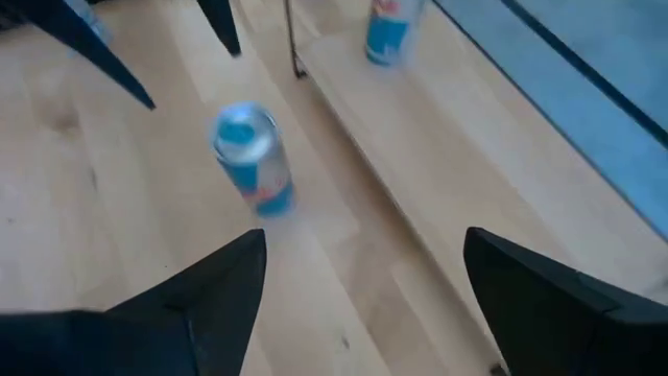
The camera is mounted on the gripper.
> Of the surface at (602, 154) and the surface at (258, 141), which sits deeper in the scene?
the surface at (602, 154)
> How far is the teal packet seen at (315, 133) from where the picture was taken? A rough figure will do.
This photo doesn't show any teal packet.
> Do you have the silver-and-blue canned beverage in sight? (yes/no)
yes
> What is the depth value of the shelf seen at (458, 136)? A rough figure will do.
358 mm
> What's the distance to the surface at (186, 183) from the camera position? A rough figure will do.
379 mm
